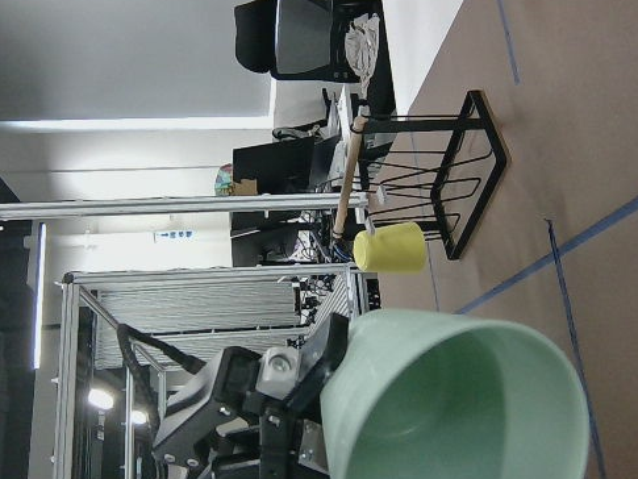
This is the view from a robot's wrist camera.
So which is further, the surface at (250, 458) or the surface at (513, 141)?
surface at (513, 141)
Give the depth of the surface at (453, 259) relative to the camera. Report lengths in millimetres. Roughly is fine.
948
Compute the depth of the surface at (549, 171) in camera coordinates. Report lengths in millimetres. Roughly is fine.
651
